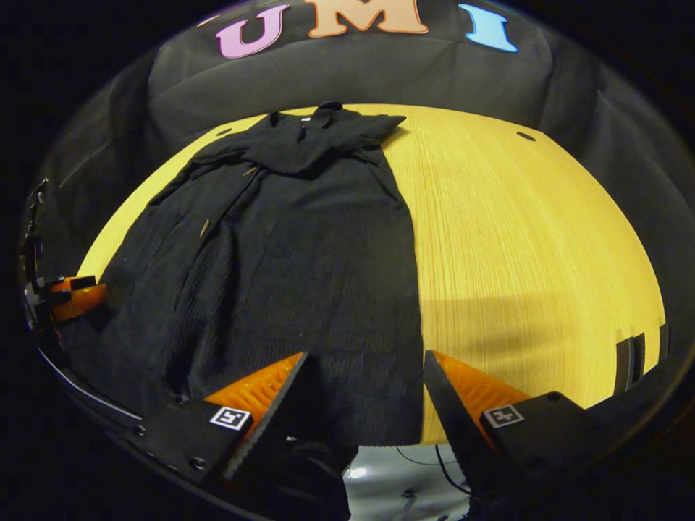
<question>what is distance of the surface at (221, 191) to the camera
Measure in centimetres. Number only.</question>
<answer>26.4</answer>
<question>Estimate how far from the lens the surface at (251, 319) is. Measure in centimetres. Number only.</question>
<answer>15.2</answer>
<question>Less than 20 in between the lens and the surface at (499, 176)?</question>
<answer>Yes</answer>
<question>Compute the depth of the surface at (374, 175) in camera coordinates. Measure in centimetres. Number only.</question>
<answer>24.7</answer>
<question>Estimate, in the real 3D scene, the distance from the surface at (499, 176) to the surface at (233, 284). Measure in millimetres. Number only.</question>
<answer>321</answer>
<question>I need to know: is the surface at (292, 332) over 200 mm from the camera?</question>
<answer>No</answer>
